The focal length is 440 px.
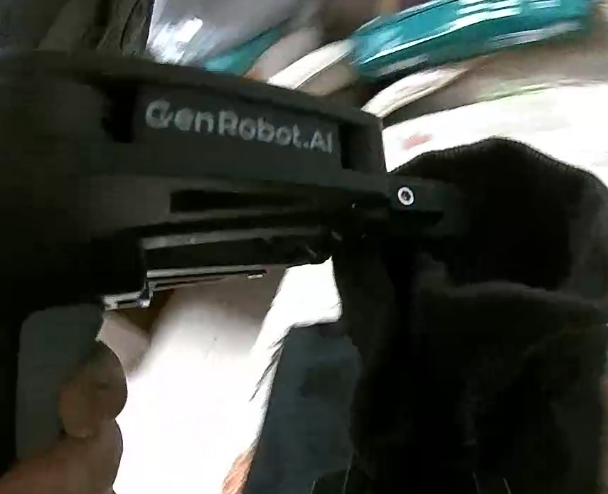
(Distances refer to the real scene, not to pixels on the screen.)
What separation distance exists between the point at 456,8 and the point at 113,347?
1.14 meters

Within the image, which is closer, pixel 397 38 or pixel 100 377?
pixel 100 377

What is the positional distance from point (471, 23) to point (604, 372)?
1.441 feet

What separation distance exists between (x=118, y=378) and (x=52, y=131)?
57 millimetres

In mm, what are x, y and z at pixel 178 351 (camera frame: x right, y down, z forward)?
(-330, 254, 1076)

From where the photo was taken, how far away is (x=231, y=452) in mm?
295

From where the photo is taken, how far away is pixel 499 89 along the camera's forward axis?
0.49 m

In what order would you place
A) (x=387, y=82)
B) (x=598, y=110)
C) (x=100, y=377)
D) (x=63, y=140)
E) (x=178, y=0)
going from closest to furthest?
(x=63, y=140)
(x=100, y=377)
(x=598, y=110)
(x=387, y=82)
(x=178, y=0)

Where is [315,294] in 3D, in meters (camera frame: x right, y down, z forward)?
(0.010, 0.040, 0.369)

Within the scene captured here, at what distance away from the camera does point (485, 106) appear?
0.47 meters

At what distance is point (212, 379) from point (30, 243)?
0.93m

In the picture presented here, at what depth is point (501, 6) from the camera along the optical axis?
1.476ft

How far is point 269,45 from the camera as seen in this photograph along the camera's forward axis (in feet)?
2.40

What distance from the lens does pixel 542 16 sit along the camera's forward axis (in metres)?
0.40

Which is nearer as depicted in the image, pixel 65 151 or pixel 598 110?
pixel 65 151

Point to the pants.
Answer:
(501, 316)

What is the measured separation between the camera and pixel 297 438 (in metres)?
0.23

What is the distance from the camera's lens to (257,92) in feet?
0.26
